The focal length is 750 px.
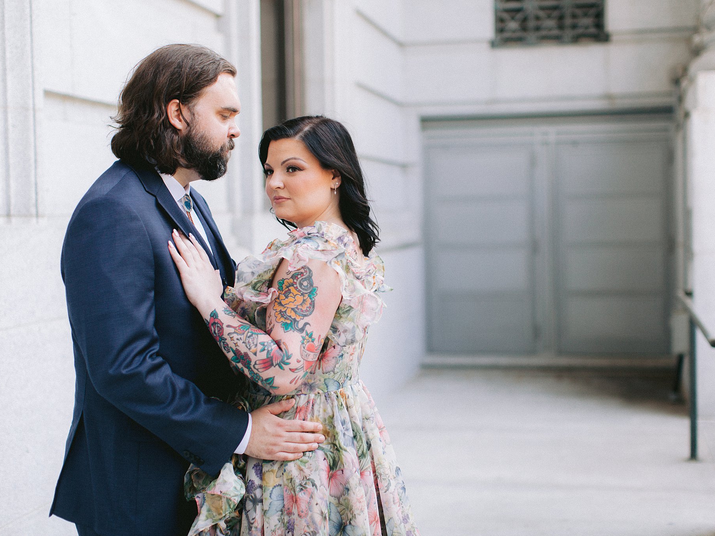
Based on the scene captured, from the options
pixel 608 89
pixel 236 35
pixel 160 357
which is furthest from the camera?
pixel 608 89

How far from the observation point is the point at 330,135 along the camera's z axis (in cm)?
208

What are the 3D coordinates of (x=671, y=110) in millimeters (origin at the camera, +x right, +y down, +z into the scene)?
(3344, -1681, 7962)

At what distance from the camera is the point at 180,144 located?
1980 millimetres

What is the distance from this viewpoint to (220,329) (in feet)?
6.01

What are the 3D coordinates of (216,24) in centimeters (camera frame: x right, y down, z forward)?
(-82, -142, 440)

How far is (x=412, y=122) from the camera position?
8.37m

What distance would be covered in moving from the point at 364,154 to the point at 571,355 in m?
3.51

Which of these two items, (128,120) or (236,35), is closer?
(128,120)

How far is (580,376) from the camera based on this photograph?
805cm

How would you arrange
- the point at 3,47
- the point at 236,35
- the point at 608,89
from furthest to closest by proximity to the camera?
the point at 608,89 > the point at 236,35 > the point at 3,47

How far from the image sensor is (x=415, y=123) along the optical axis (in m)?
8.37

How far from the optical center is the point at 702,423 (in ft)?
20.0

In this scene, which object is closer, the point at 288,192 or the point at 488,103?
the point at 288,192

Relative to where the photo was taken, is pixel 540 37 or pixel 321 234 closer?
pixel 321 234

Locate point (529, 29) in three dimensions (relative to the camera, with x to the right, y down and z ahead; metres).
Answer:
(1.84, -2.56, 8.02)

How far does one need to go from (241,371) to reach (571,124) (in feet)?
23.1

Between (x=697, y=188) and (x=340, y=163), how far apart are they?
537 centimetres

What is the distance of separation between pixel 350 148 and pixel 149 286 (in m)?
0.71

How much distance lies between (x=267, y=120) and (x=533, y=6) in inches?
150

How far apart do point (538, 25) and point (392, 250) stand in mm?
3037

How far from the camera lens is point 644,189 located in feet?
26.6

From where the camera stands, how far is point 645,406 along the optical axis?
666 centimetres
